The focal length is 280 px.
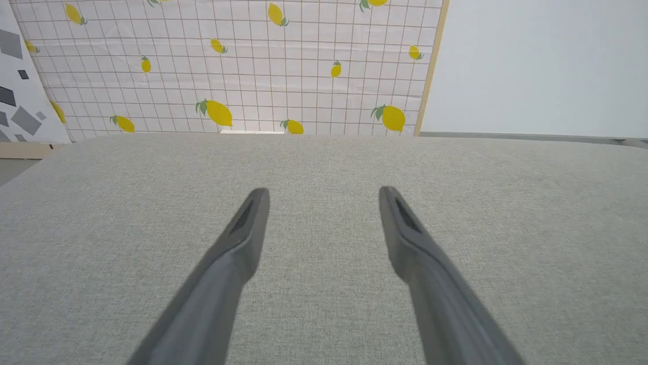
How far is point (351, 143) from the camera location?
1.389 feet

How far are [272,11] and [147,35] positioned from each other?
1.259ft

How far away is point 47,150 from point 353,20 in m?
1.210

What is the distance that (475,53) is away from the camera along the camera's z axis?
101.5cm

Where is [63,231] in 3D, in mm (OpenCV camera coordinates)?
(-245, 46, 244)

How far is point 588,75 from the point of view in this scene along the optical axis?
3.515ft

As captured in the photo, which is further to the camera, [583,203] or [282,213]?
[583,203]

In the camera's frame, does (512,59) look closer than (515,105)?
Yes

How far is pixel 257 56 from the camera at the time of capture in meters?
0.829

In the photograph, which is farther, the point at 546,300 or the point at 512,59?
the point at 512,59

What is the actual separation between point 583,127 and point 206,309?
1640 millimetres

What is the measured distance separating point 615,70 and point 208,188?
1.549 m

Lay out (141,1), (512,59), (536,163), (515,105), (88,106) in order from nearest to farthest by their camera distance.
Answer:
(536,163) → (141,1) → (88,106) → (512,59) → (515,105)

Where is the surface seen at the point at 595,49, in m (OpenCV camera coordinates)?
(1.021, -0.497, 1.019)

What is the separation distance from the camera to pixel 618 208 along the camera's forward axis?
30.5 centimetres

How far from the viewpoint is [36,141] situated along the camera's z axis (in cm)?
97.3

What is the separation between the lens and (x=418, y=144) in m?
0.432

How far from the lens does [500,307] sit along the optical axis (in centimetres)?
20.2

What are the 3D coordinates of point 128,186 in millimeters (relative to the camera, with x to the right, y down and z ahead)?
(-222, 5, 303)

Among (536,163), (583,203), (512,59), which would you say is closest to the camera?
(583,203)

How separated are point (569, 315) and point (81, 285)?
36.2 centimetres

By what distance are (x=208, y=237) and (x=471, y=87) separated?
3.800 feet

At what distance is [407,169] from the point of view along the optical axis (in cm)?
34.9
